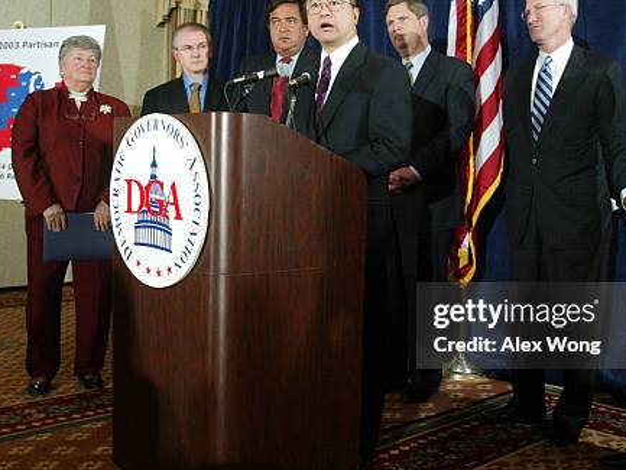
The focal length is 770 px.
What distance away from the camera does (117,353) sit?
6.84 ft

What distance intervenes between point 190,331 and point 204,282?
131 mm

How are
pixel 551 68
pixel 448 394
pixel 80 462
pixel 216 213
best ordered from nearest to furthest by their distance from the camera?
pixel 216 213, pixel 80 462, pixel 551 68, pixel 448 394

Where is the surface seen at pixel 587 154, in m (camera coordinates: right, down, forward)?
(1.02, -0.30, 2.83)

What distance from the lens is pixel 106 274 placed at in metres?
3.40

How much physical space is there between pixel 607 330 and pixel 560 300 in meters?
0.53

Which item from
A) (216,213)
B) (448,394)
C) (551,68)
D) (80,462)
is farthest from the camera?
(448,394)

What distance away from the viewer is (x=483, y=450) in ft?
8.71

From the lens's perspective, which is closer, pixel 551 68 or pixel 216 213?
pixel 216 213

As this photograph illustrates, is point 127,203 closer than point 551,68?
Yes

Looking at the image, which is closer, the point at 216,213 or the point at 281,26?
the point at 216,213

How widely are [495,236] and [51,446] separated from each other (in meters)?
2.41

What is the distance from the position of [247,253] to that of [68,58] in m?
2.00

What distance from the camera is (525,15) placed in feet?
9.89

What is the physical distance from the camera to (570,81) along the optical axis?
284 cm

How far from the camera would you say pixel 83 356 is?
3436 mm

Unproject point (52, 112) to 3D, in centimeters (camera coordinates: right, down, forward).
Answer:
(-112, -53, 334)

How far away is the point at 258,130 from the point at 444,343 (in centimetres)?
247

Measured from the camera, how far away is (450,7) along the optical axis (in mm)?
4184

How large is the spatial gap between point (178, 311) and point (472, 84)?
7.16 feet

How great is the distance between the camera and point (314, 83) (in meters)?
2.47

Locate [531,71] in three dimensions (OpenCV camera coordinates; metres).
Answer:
(0.86, -0.64, 3.00)

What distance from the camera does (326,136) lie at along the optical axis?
2315mm
